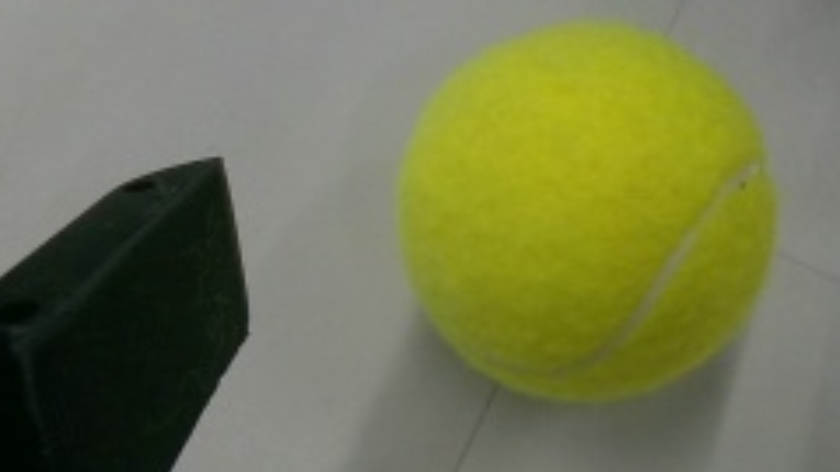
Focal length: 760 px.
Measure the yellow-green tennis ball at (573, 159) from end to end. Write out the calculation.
Physical size ≈ 6.1 cm
Opposite edges: (543, 28), (627, 393)
Apparent size = √((627 − 543)² + (393 − 28)²) = 375 px
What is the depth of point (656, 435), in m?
0.159
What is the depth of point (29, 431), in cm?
6.3
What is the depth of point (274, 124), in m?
0.177
